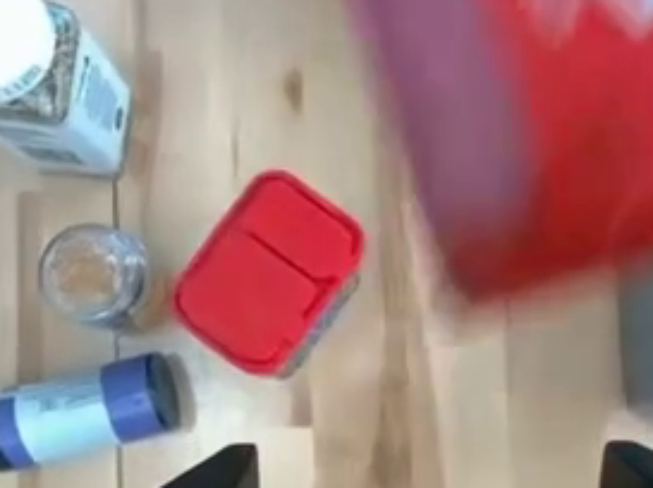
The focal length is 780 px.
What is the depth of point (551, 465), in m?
0.353
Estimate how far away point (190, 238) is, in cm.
35.5
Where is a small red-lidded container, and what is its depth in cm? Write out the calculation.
Pixel: (269, 281)
Edges: (218, 350), (326, 201)
Apparent size = sqrt((326 - 218)^2 + (350 - 201)^2) = 184 px
Physical size: about 6.5 cm
Depth = focal length * physical size / apparent size = 780 * 6.5 / 184 = 27.6 cm
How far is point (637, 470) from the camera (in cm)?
9.6
